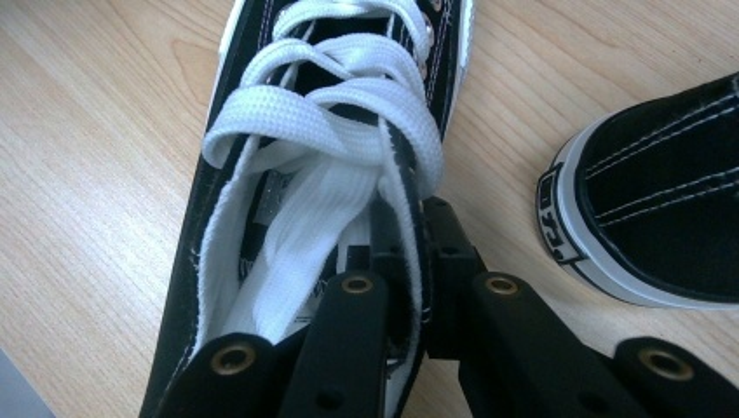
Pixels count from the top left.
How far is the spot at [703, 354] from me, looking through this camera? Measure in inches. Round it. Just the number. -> 5
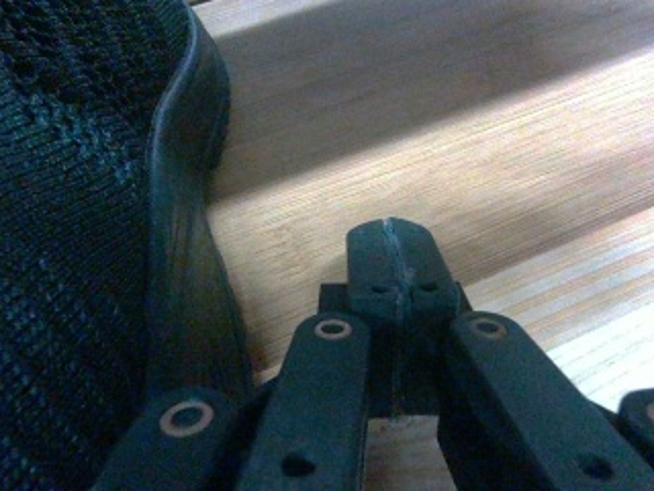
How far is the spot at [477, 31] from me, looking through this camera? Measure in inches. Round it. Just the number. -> 7
